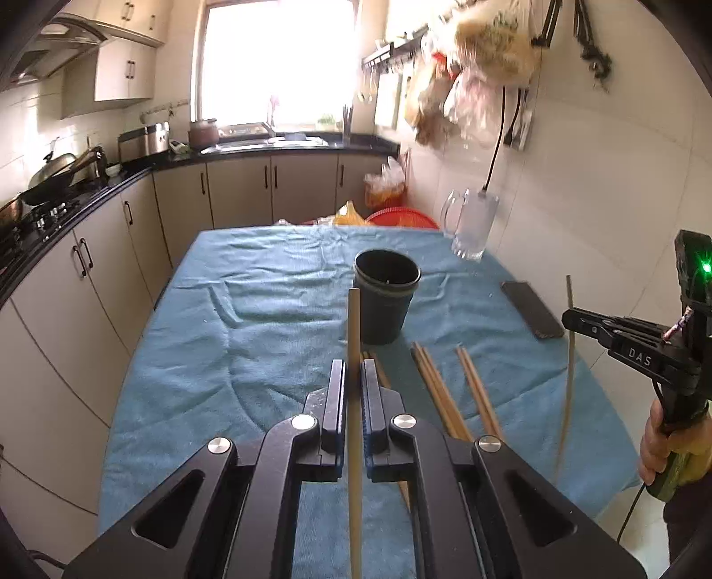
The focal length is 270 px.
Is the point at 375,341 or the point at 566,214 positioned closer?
the point at 375,341

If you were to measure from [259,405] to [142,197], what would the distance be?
56.64 inches

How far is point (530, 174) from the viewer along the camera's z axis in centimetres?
56.6

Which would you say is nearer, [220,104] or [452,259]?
[452,259]

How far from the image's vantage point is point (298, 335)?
0.358 metres

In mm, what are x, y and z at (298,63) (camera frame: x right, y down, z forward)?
(-400, -1667, 1402)

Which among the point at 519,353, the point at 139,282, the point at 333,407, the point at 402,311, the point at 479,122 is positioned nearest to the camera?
the point at 333,407

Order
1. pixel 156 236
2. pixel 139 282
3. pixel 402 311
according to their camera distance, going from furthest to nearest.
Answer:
pixel 156 236, pixel 139 282, pixel 402 311

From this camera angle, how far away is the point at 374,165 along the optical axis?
1.420m

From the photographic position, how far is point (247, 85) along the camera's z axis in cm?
143.0

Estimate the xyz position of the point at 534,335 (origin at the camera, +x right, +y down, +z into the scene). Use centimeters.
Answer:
(31.4, 6.7, 39.9)

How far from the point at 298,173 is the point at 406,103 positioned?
2.250 ft

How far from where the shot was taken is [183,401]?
248 mm

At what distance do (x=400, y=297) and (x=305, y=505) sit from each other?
242 millimetres

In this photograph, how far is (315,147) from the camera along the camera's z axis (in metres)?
1.302

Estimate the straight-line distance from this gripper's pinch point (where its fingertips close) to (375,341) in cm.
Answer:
22.7

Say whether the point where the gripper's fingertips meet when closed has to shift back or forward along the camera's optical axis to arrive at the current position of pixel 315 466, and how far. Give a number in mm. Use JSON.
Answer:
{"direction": "back", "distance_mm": 68}

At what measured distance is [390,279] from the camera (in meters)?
0.364

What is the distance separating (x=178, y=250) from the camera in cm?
147.6

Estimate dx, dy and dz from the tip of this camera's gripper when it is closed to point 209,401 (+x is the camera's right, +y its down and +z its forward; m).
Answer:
(-0.161, 0.081, 0.127)

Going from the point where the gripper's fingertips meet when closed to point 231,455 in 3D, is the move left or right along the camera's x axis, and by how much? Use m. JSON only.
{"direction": "left", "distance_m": 0.031}

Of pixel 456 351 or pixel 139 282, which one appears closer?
pixel 456 351

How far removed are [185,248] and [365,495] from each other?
1740 mm

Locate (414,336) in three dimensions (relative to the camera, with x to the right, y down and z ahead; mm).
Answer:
(85, 57, 378)

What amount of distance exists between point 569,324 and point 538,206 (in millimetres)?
534

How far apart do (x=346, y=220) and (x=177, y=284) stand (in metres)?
0.642

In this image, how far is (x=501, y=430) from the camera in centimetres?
26.1
